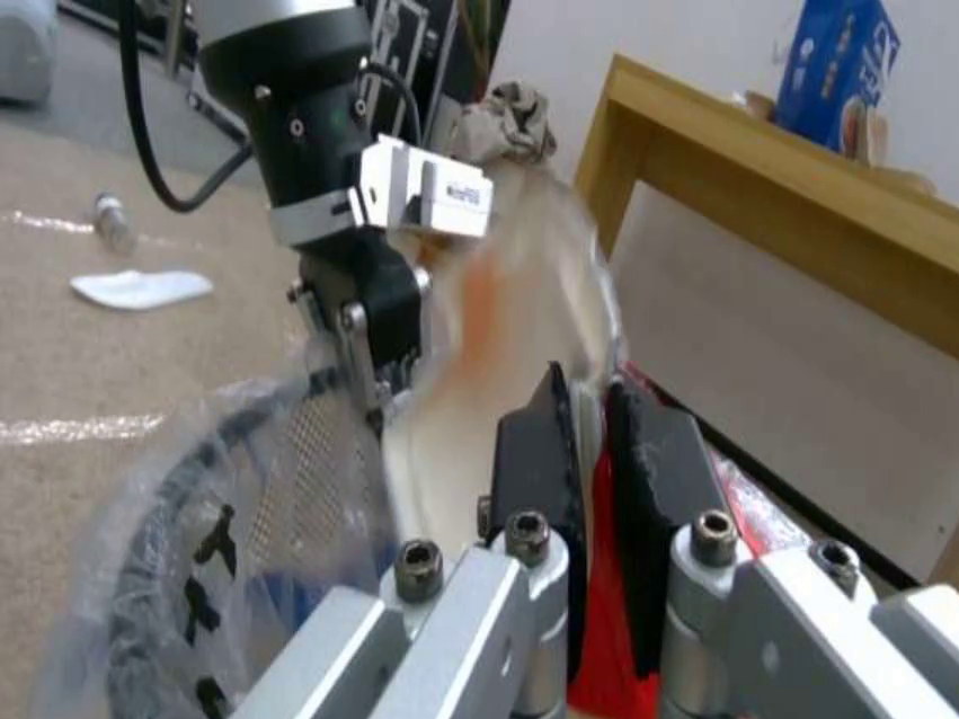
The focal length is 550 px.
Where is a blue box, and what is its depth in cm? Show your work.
Pixel: (846, 43)
Edge pixels: (790, 54), (883, 85)
Size in the image = √((883 − 790)² + (85 − 54)²) = 98 px
True size ≈ 22.6 cm
Depth = focal length × true size ÷ size in the image = 550 × 22.6 ÷ 98 = 126.8 cm
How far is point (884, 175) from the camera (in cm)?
110.7
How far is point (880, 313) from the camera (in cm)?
132.0
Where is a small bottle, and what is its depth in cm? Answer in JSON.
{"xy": [111, 218], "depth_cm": 106.0}
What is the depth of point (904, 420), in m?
1.418
